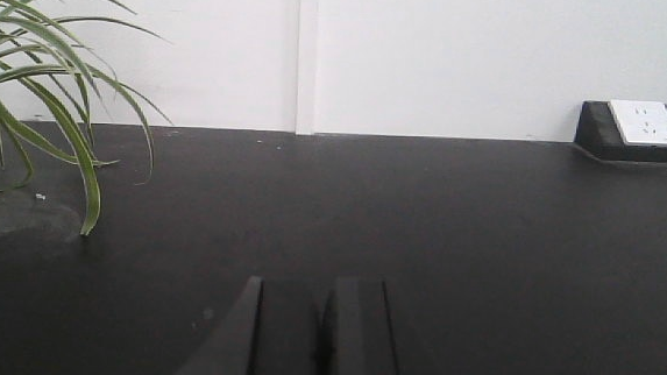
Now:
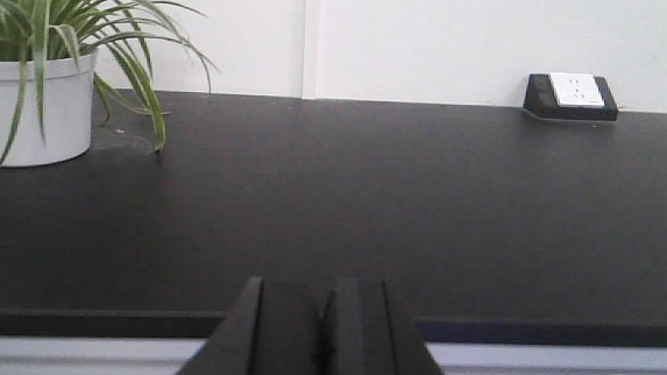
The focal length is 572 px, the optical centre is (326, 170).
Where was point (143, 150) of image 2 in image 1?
[66, 233]
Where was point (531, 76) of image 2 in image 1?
[585, 104]
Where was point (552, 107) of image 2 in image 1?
[616, 146]
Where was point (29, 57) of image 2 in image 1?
out of view
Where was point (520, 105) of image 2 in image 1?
[571, 140]
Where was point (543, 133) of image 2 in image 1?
[613, 186]
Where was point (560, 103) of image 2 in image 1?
[626, 140]
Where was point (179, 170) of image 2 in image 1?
[109, 275]
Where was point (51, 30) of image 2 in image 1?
out of view
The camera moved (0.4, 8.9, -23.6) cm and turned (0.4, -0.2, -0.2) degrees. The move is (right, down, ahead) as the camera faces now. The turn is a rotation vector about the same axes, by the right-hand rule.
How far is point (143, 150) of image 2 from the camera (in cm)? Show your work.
Same point in image 1: (66, 233)
Lens distortion: small
Corrected for the turn = (66, 233) rotated by (-0.4, 0.2, 0.2) degrees = (68, 236)
Shift in y = 236 - 150 = 86 px
Pixels from centre = 236 - 170 = 66 px
Depth = (focal length * move down - pixels from centre * move ahead) / shift = (572 * 8.9 - 66 * (-23.6)) / 86 = (5090.8 - (-1557.6)) / 86 = 6648.4 / 86 = 77.3 cm
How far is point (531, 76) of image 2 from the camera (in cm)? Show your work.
Same point in image 1: (585, 104)
Lens distortion: small
Corrected for the turn = (585, 104) rotated by (-0.4, 0.2, 0.2) degrees = (587, 109)
Shift in x = 587 - 531 = 56 px
Pixels from centre = 587 - 326 = 261 px
Depth = (focal length * move right - pixels from centre * move ahead) / shift = (572 * 0.4 - 261 * (-23.6)) / 56 = (228.8 - (-6159.6)) / 56 = 6388.4 / 56 = 114.1 cm
